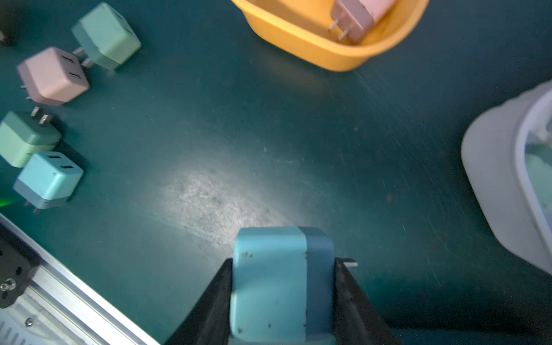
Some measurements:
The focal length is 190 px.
distance left right from fingers to the teal plug @ 269,283? -> Left: 0.8 cm.
